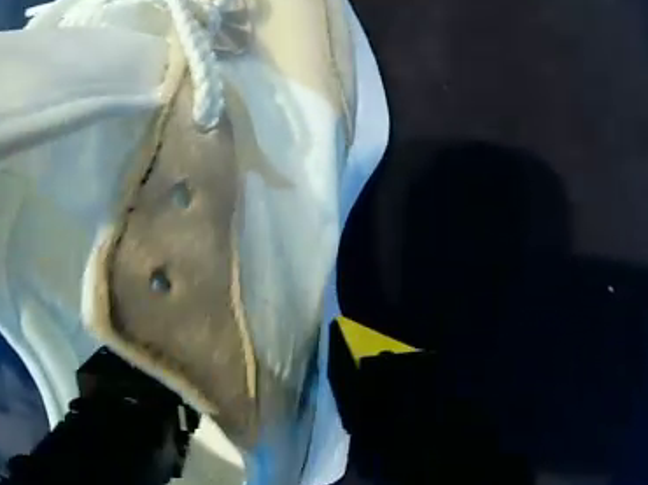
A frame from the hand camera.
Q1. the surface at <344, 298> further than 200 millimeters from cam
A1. No

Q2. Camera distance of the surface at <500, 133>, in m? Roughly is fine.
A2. About 0.13 meters

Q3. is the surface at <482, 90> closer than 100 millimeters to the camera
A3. No

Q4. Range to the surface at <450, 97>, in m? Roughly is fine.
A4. About 0.14 meters

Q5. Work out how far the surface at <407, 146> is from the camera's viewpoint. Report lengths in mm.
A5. About 143 millimeters

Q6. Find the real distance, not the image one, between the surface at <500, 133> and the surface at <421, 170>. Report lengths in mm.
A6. About 37 millimeters

